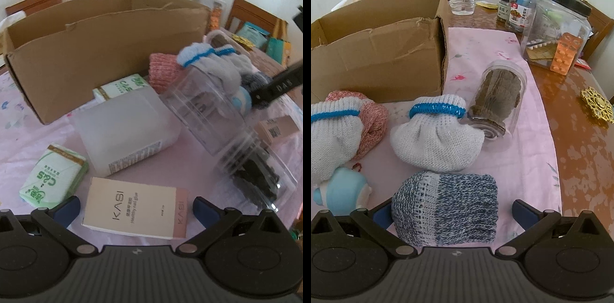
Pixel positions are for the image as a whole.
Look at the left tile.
camera to the KASI box at pixel x=136, y=207 distance pls
A. 256 mm
B. 29 mm
C. 59 mm
D. 123 mm
=> D. 123 mm
Quick one: depth of the spot at pixel x=97, y=26?
A. 60 mm
B. 130 mm
=> B. 130 mm
Estimate the distance from the camera to the spot at pixel x=72, y=29.
A. 29 mm
B. 73 mm
C. 46 mm
D. 115 mm
=> D. 115 mm
If I'm looking through this camera, how far away is the spot at pixel x=204, y=187?
A. 161 mm
B. 104 mm
=> A. 161 mm
Say the depth of the spot at pixel x=232, y=173.
A. 89 mm
B. 54 mm
C. 147 mm
=> C. 147 mm
Give the depth of the spot at pixel x=17, y=60 relative to the camera.
A. 66 mm
B. 103 mm
=> B. 103 mm
does the spot at pixel x=244, y=163 exceed 300 mm in distance from the camera
A. Yes
B. No
=> B. No
